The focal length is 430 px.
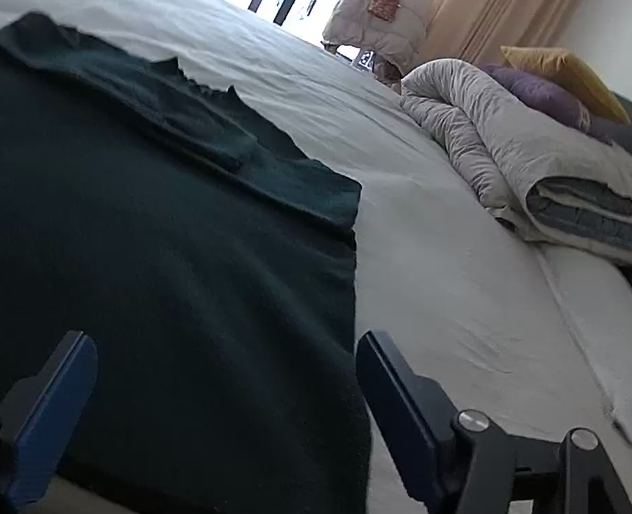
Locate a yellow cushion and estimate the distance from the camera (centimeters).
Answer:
(572,74), 112.6 centimeters

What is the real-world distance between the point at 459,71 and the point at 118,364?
1484 mm

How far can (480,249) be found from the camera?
78.6 centimetres

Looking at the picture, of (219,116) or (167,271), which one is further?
(219,116)

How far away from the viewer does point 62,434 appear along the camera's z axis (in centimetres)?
7.8

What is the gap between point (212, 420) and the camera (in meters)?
0.226

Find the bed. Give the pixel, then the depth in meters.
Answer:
(468, 316), 0.542 meters

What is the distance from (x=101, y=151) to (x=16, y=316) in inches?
7.71

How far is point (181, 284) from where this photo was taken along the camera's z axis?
284mm

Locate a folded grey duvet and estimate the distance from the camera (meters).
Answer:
[537,164], 0.968 meters

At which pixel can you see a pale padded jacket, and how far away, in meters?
(378, 19), 2.070 meters

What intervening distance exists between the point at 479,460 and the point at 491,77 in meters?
1.457

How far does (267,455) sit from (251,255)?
0.566 ft

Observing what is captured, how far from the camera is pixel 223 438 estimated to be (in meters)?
0.222

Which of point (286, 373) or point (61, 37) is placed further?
point (61, 37)

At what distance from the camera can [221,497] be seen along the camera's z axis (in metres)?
0.195

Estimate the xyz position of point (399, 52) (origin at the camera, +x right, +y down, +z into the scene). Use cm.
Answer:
(52.2, -113.8, 220.4)

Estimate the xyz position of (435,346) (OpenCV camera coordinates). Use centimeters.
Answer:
(12.9, 9.4, 43.3)

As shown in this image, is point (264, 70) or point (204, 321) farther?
point (264, 70)

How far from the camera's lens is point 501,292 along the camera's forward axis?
0.691m

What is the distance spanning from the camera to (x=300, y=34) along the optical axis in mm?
2503

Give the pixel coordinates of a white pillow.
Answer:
(620, 351)

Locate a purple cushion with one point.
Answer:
(544, 95)
